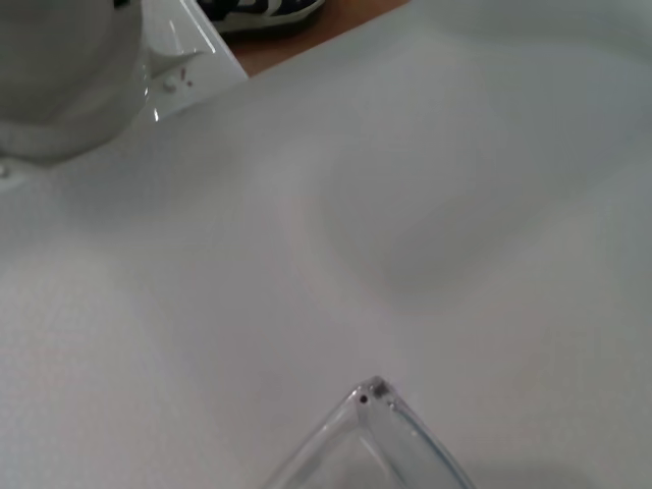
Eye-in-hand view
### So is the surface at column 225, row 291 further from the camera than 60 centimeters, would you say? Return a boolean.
False

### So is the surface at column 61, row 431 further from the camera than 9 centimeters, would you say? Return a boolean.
True

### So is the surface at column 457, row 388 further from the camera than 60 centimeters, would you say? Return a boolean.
False

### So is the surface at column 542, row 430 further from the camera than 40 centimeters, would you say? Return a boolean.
False

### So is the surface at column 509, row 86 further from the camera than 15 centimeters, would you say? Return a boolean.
True

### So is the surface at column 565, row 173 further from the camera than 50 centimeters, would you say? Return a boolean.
False

